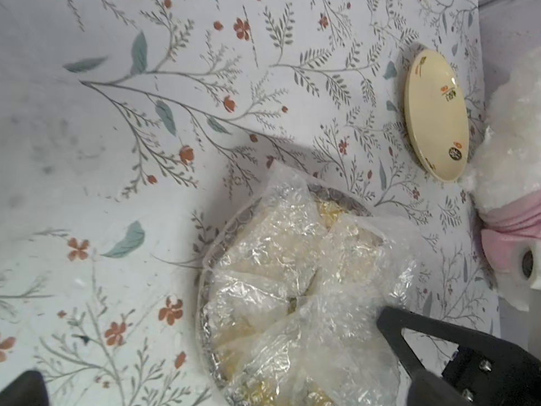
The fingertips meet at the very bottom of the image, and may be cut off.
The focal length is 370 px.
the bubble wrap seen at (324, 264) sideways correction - right: 0.060 meters
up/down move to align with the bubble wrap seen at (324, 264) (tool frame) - down: 0.067 meters
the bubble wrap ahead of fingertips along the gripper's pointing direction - 0.130 meters
